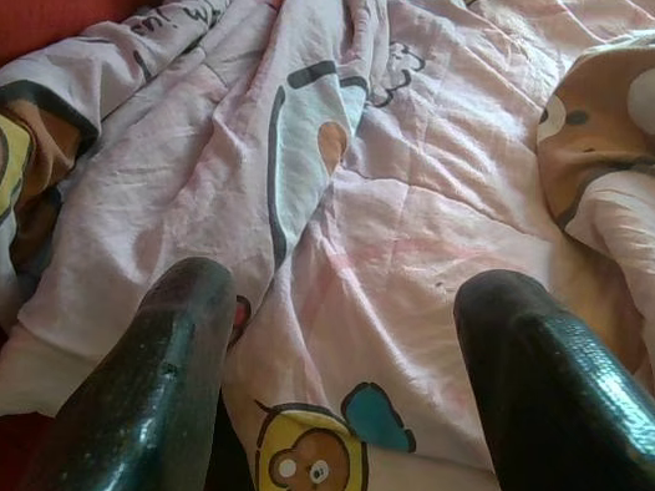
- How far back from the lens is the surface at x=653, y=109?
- 327 millimeters
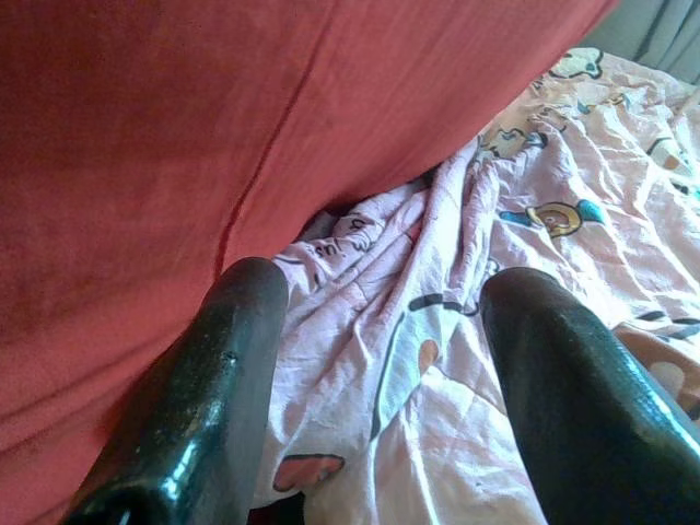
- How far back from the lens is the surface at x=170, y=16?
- 81 millimeters
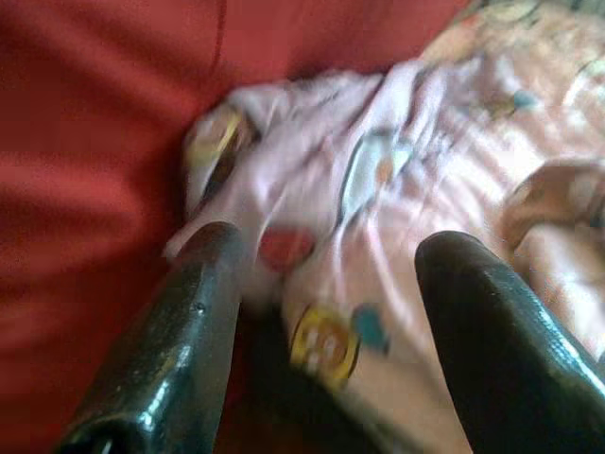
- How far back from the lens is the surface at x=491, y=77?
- 693 millimeters
